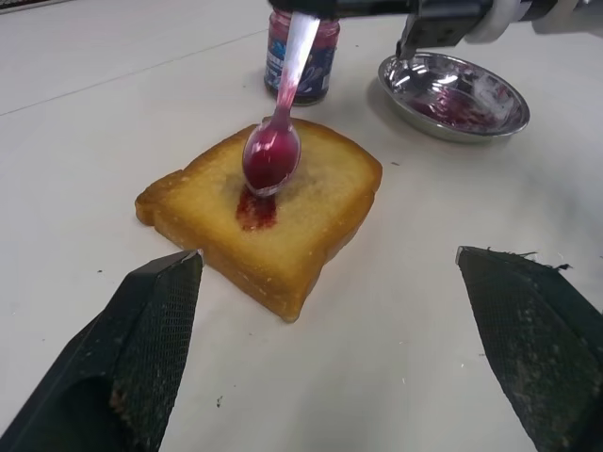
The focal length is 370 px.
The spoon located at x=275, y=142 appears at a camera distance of 8 inches.
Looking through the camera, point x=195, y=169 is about 9 inches away.
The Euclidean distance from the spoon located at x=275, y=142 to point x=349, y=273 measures 3 inches.
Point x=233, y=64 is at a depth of 14 inches.
